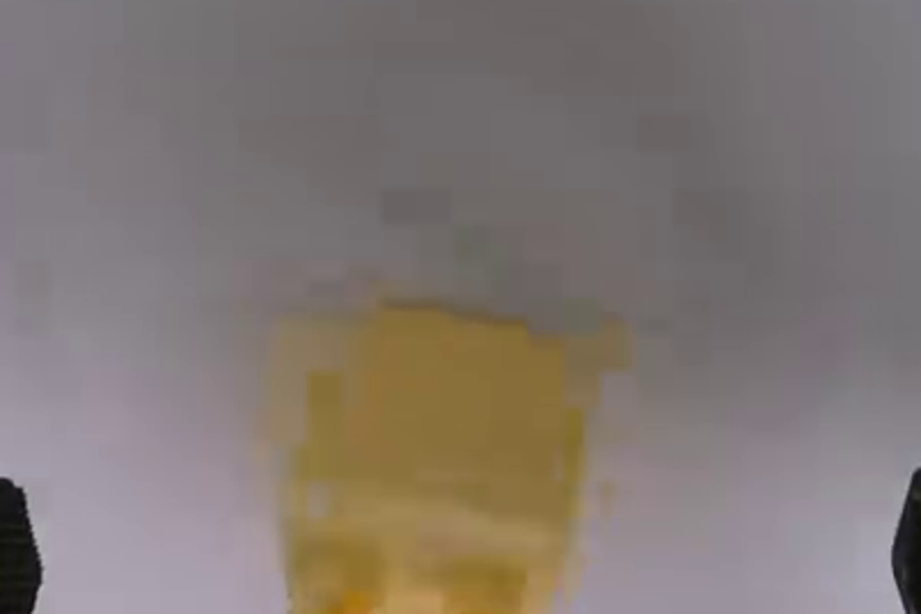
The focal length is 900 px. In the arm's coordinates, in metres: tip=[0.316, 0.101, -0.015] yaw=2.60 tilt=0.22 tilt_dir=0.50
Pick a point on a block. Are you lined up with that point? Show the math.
Block: at (443, 466)
Spot straight below the gripper: (479, 398)
Error right in the image ~ -0.004 m
Error up in the image ~ -0.006 m
Image right, in the arm's axes = (cos(yaw), sin(yaw)) = (cos(2.60), sin(2.60)) = (-0.857, 0.516)
Image up, in the arm's axes = (-sin(yaw), cos(yaw)) = (-0.516, -0.857)
Move = error right * image right + error up * image up = -0.004 * (-0.857, 0.516) + (-0.006) * (-0.516, -0.857) = (0.007, 0.003) m
New position = tip + move = (0.316, 0.101) + (0.007, 0.003) = (0.323, 0.104) m
Distance to move = sqrt(0.007**2 + 0.003**2) = 0.008 m
Lined up (within 0.02 m)? 0.008 < 0.02, so yes
